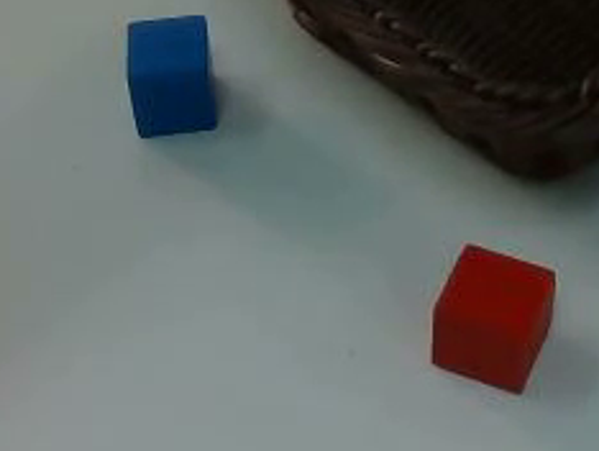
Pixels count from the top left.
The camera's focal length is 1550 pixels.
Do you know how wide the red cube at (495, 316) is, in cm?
The span of the red cube at (495, 316) from edge to edge is 3.4 cm.
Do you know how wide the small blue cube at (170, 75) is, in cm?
The span of the small blue cube at (170, 75) from edge to edge is 2.8 cm.
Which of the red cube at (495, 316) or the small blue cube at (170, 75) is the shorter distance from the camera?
Looking at the red cube at (495, 316) and the small blue cube at (170, 75), what sits nearer the lens is the red cube.
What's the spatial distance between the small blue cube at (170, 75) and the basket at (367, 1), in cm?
distance from the small blue cube at (170, 75) to the basket at (367, 1) is roughly 7.6 cm
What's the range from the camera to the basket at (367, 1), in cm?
The distance from the camera to the basket at (367, 1) is 49.6 cm.
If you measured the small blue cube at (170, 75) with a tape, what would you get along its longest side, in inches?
The physical length of the small blue cube at (170, 75) comes to roughly 1.6 in.
